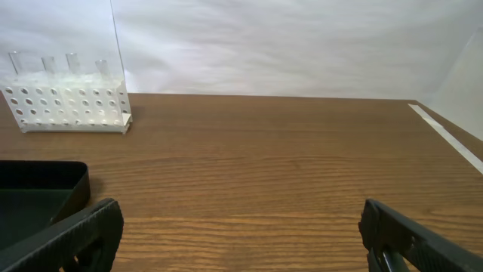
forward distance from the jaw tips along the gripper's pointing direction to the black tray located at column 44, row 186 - 14.6 centimeters
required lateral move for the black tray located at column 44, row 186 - left
